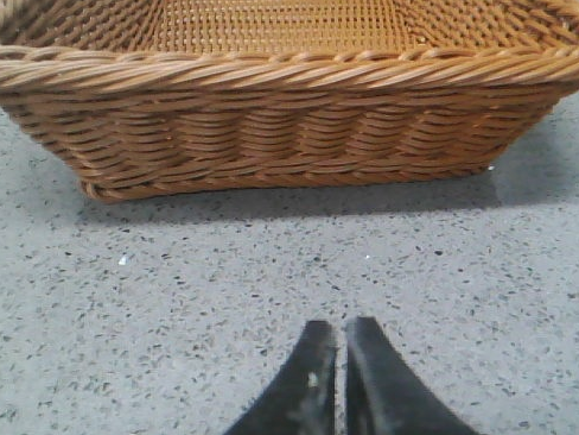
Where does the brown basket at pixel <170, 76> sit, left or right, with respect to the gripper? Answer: left
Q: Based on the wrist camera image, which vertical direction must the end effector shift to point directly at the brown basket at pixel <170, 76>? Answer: up
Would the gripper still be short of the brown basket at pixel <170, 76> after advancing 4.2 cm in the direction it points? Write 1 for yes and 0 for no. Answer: 1
